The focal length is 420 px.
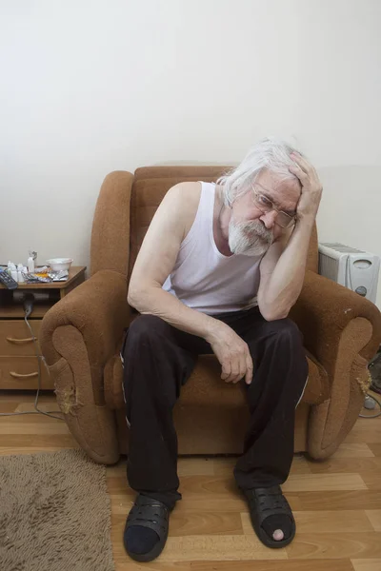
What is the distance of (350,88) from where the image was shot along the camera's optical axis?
1.79m

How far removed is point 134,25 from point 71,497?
175cm

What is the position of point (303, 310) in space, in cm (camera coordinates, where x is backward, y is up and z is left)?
(-136, -8, -36)

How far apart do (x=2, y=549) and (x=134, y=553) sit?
337mm

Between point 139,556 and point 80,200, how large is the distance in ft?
4.59

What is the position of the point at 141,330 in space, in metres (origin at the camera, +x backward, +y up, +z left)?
(-1.06, -0.11, 0.12)

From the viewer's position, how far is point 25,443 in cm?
149

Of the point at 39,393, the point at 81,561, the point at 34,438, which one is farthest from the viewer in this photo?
the point at 39,393

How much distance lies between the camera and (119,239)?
1.61 metres

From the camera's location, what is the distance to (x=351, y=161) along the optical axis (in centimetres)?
186

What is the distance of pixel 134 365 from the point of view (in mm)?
1051

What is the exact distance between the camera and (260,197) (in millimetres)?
1070

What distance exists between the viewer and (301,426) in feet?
4.42

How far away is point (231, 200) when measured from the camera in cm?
113

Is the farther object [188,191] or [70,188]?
[70,188]

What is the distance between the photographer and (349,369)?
1.22 m

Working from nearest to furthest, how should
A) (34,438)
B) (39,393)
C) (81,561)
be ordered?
(81,561) < (34,438) < (39,393)

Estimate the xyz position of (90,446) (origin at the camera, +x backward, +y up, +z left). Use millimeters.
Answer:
(-1310, -500, 309)

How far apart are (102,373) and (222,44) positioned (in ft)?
4.62

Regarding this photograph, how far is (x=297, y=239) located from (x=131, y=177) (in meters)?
0.83

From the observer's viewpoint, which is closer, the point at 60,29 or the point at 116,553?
the point at 116,553

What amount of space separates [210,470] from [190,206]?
834 millimetres

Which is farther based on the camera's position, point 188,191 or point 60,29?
point 60,29
